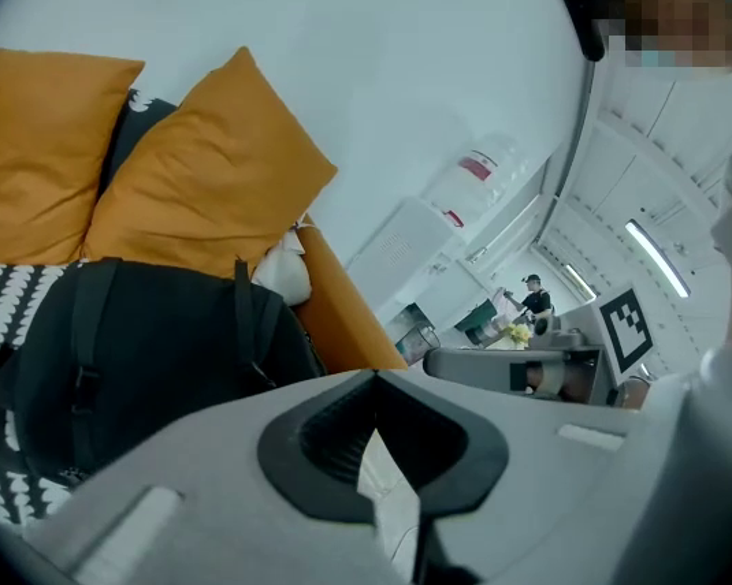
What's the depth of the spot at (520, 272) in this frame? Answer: Approximately 500.6 centimeters.
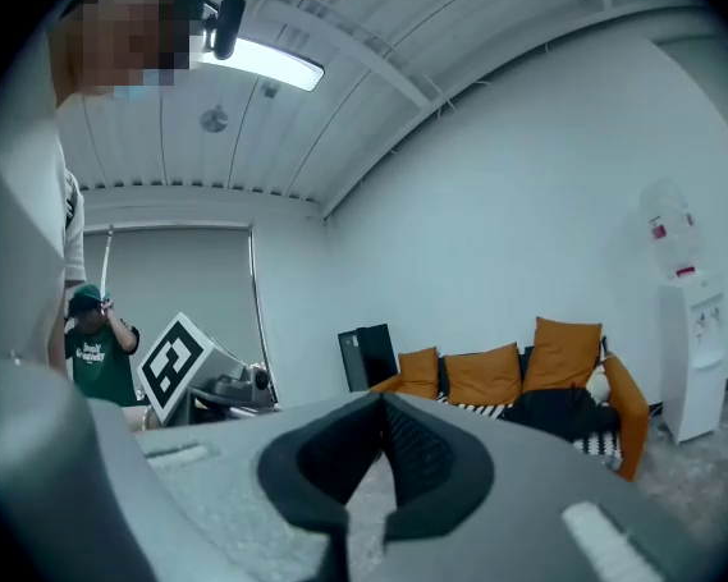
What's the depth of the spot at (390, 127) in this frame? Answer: Approximately 162.0 centimeters.
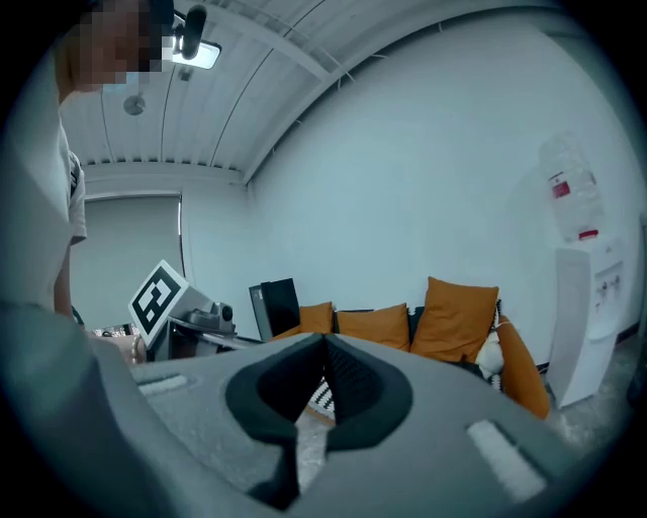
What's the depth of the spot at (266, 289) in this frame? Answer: Approximately 153.2 centimeters.
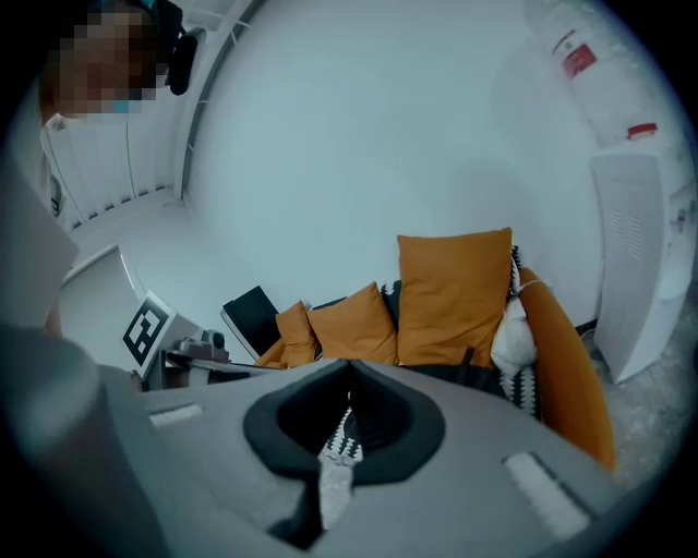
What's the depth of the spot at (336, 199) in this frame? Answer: Approximately 72.5 centimeters.
